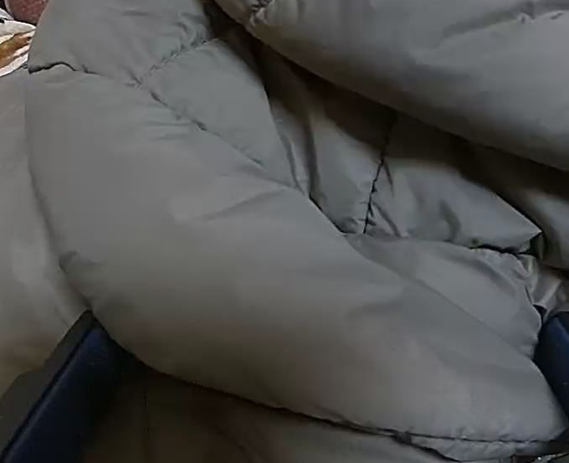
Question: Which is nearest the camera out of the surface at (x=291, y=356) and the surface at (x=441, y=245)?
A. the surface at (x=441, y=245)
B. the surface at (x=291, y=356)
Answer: B.

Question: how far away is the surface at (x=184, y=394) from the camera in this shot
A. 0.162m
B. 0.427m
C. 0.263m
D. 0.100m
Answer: D.

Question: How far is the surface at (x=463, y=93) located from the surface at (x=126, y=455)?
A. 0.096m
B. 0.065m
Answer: A.

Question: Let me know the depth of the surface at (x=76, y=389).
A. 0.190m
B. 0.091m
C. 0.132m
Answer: B.

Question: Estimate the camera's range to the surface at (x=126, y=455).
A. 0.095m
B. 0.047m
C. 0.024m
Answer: A.

